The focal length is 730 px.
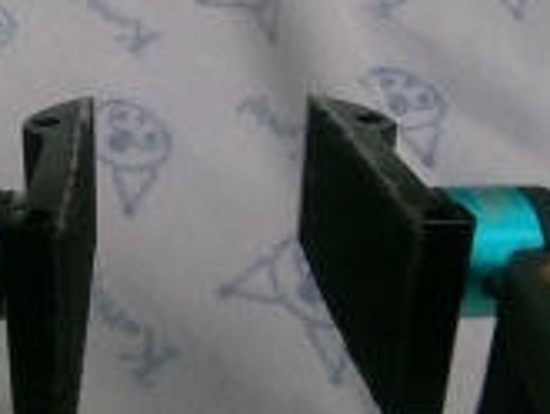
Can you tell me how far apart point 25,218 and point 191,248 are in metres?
0.082

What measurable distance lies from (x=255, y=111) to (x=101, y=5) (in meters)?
0.052

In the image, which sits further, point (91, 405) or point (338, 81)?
point (338, 81)

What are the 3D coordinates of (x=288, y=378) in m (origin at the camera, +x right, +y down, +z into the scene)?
(0.002, 0.032, 0.145)

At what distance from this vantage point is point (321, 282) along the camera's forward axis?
0.108 metres

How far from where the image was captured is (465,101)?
0.617 feet

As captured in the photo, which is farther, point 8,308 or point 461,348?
point 461,348

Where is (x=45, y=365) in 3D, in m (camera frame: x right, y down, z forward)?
(-0.025, 0.017, 0.076)

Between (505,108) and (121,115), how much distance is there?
0.093m

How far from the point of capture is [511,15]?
0.676ft

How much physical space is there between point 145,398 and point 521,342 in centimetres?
8.3

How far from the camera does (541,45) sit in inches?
7.95

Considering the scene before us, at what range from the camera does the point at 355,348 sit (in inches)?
3.76

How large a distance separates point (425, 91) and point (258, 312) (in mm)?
74

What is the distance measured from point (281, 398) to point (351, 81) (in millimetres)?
81

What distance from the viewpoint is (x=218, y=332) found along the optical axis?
0.147 metres

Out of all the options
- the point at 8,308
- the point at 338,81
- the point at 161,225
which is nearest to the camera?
the point at 8,308

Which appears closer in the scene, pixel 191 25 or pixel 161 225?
pixel 161 225

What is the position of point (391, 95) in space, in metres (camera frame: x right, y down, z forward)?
(0.028, -0.028, 0.185)

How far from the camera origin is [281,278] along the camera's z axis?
15.5cm

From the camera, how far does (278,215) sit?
0.162 m

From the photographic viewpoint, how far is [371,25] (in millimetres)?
197

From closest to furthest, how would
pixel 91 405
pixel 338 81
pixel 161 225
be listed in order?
pixel 91 405 → pixel 161 225 → pixel 338 81
